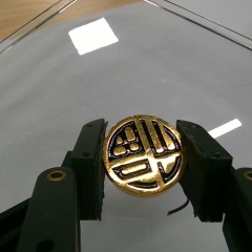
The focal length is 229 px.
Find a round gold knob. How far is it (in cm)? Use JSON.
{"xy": [145, 157], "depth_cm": 8.9}
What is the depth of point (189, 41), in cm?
20.5
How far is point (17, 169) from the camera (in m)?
0.15
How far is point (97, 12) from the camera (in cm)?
22.2
